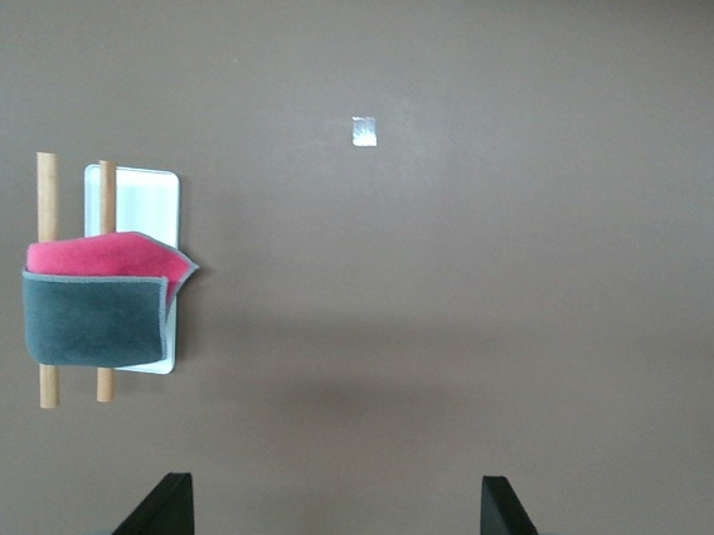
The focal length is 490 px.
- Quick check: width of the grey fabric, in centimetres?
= 8.5
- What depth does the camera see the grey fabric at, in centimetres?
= 46.9
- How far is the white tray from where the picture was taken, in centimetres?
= 55.5
